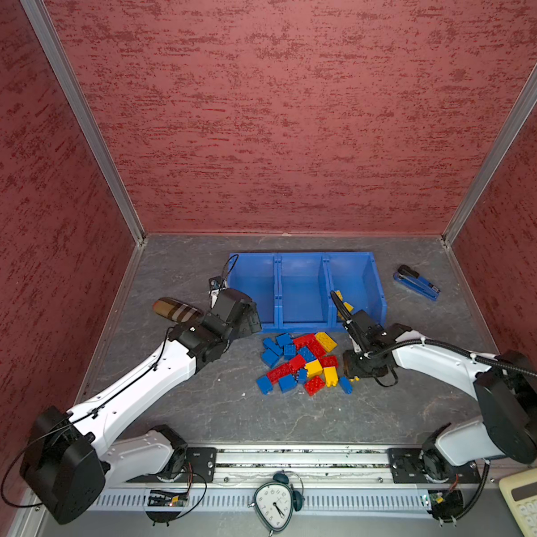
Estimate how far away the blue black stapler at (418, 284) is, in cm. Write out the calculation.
Physical span ≈ 15.9 cm
Opposite edges: (397, 270), (439, 298)
Span in the image = √((439 − 397)² + (298 − 270)²) = 50 px
Focal length ≈ 320 px
Depth = focal length × physical span ÷ span in the image = 320 × 15.9 ÷ 50 = 101.8 cm
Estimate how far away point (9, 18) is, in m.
0.675
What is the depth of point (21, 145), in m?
0.705
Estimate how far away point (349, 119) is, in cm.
90.8
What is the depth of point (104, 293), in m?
1.050
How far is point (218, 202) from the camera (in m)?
1.155
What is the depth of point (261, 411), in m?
0.840
